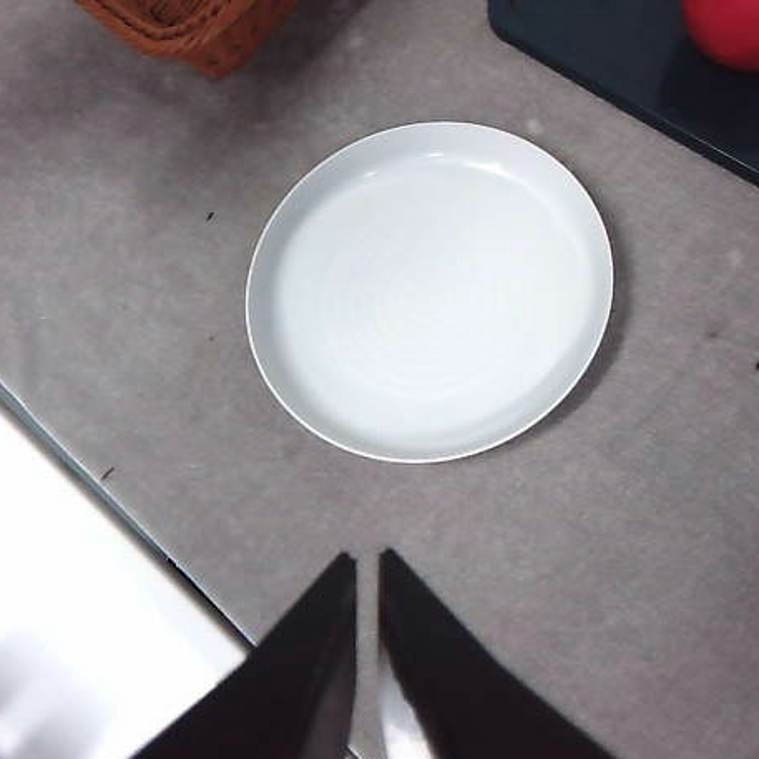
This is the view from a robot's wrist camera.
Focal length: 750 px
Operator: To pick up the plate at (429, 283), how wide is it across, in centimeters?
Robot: 18.7 centimeters
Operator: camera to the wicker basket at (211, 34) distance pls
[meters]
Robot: 0.401 meters
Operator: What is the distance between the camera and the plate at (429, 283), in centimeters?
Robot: 39.4 centimeters
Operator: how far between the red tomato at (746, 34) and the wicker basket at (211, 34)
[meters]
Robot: 0.265 meters
